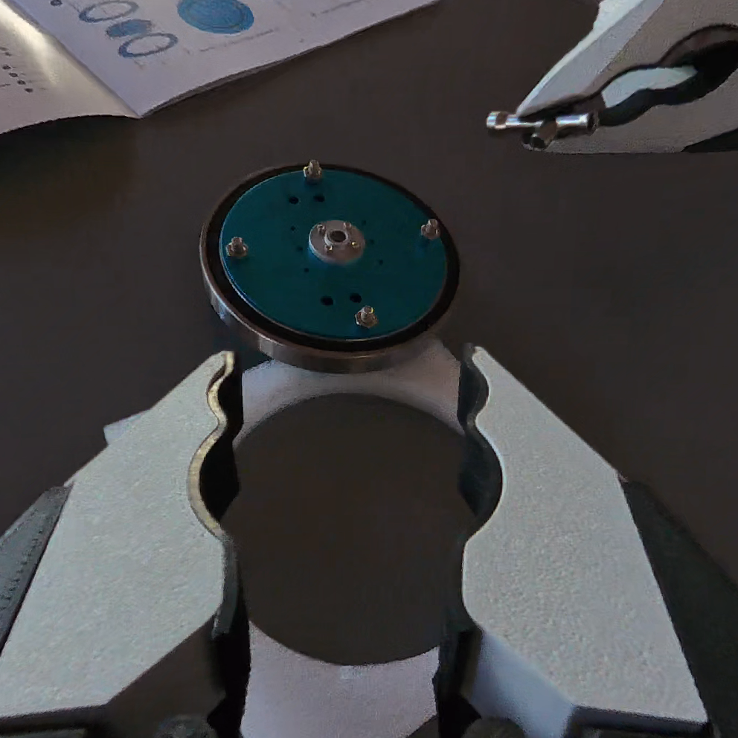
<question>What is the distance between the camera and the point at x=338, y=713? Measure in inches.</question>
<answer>6.1 inches</answer>
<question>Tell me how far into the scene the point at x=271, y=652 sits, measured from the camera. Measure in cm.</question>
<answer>16.0 centimeters</answer>
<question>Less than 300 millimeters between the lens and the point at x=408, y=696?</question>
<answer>Yep</answer>
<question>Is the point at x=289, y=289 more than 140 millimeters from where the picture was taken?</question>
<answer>Yep</answer>
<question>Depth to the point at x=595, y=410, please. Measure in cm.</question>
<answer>22.8 centimeters</answer>
